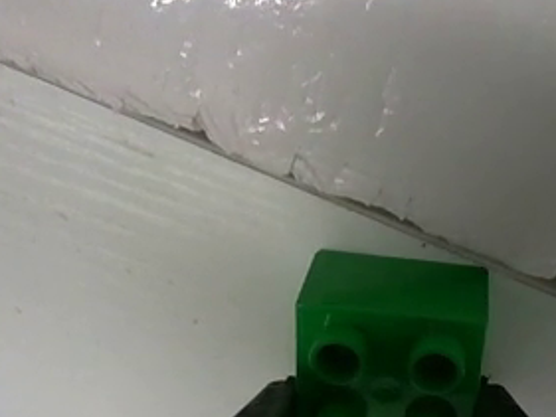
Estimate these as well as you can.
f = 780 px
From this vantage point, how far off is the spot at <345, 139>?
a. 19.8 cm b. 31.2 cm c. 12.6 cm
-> c.
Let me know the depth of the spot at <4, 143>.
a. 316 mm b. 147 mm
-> b.
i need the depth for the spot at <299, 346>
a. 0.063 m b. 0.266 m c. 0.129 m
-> c.
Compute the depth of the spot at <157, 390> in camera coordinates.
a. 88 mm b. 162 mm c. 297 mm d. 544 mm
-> b.
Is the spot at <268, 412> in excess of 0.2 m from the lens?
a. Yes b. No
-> b.
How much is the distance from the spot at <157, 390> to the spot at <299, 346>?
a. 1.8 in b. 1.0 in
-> a.
